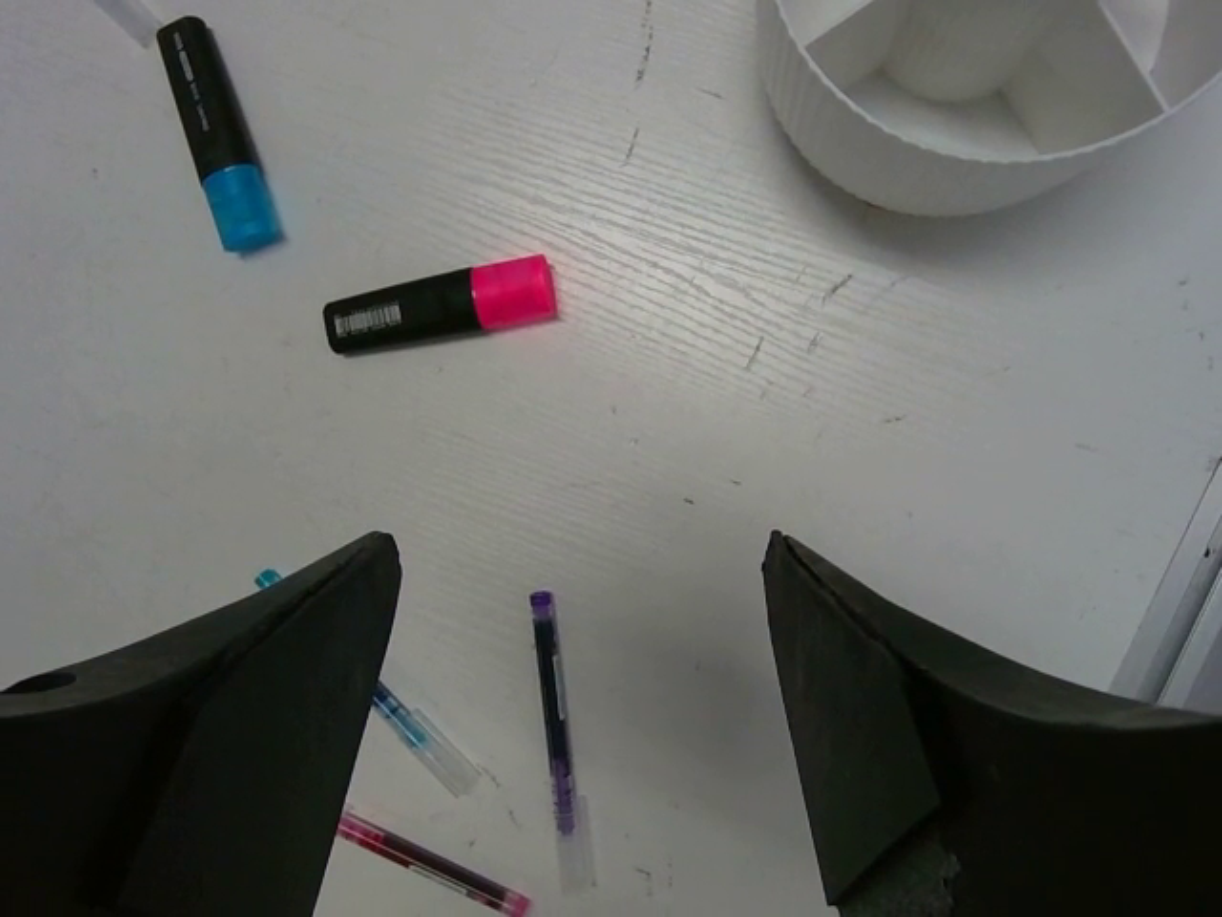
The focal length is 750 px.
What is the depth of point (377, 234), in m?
0.341
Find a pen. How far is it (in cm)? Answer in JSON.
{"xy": [354, 830], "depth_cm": 36.5}
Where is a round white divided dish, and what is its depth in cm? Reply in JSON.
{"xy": [936, 106], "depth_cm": 27.9}
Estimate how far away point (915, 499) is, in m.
0.315
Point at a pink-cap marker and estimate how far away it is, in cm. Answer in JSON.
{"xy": [493, 297], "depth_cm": 31.9}
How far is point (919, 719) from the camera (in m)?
0.077
